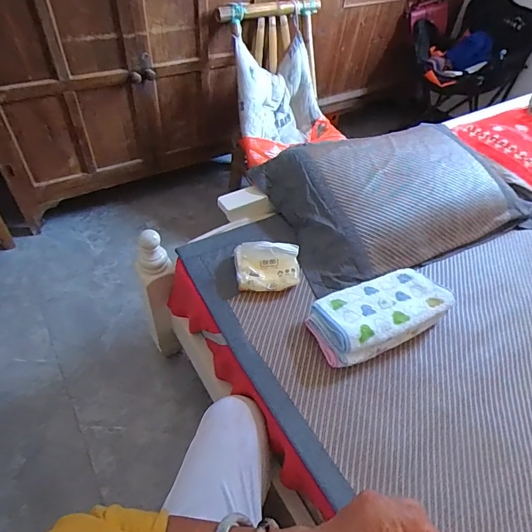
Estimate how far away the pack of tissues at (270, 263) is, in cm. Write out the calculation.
Endpoints: (235, 266), (299, 266)
Real size ~ 13.0 cm
Size in the image = 299 - 235 = 64 px
Focal length ~ 380 px
Depth = focal length * real size / size in the image = 380 * 13.0 / 64 = 77.2 cm
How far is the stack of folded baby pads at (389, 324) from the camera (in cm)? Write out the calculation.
Endpoints: (320, 348), (449, 290)
Real size ~ 26.8 cm
Size in the image = sqrt((449 - 320)**2 + (348 - 290)**2) = 141 px
Depth = focal length * real size / size in the image = 380 * 26.8 / 141 = 72.2 cm
